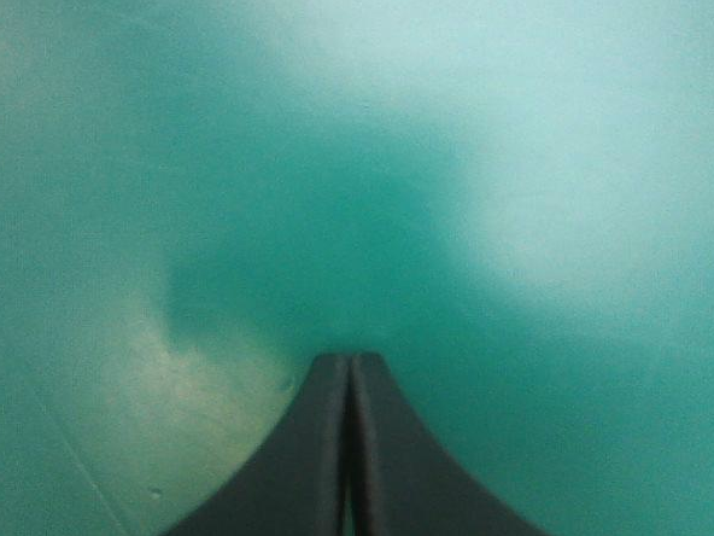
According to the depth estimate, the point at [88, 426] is 12.8 cm from the camera.
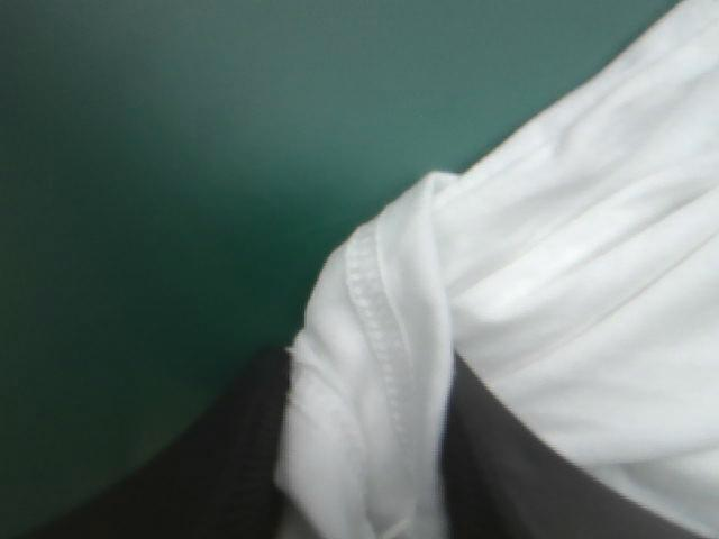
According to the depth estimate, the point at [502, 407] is 8.9 cm from the camera.
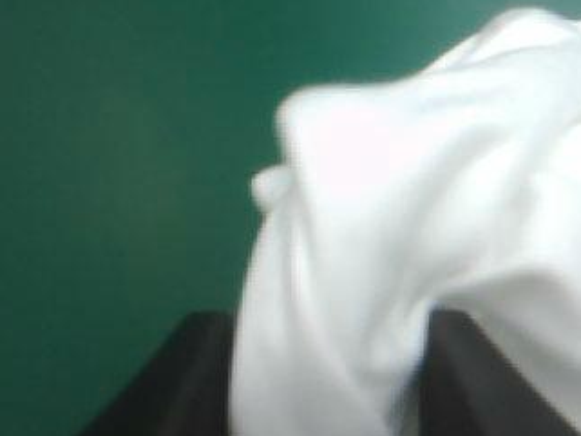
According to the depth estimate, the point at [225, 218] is 21.7 cm from the camera.
